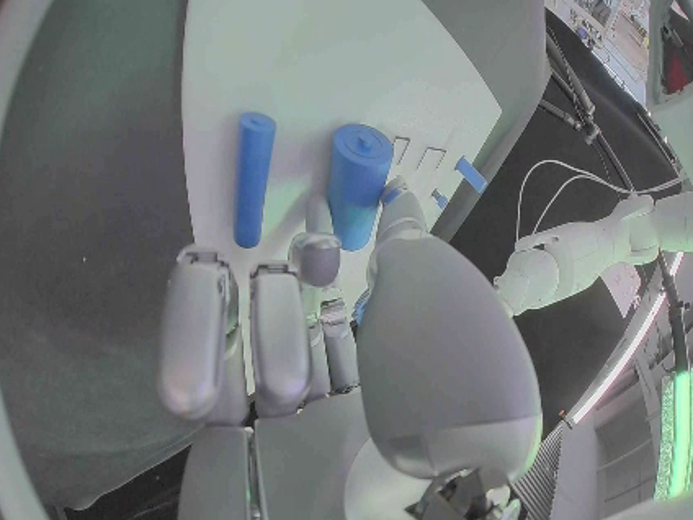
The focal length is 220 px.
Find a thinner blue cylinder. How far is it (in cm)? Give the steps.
Position in the image: (252, 175)
Opposite edges: (248, 248), (258, 114)
Size in pixels = sqrt((258 - 248)^2 + (248 - 114)^2) = 134 px
True size: about 4.9 cm
Depth = focal length * true size / size in pixels = 220 * 4.9 / 134 = 8.0 cm
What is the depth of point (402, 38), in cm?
9.5
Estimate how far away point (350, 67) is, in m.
0.09
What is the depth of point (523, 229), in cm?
66.6
